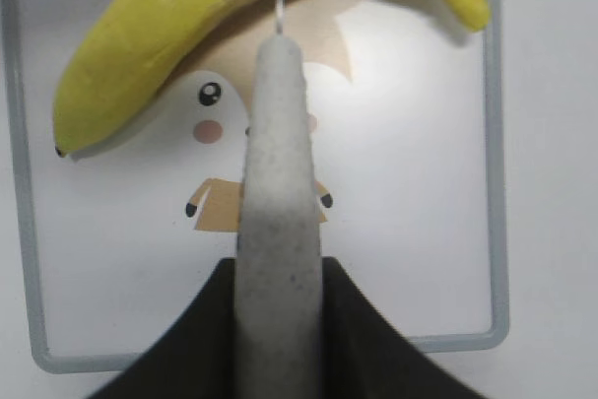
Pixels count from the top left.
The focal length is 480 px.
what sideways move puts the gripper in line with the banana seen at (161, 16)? left: 4.4 cm
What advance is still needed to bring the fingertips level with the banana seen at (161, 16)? roughly 10.4 cm
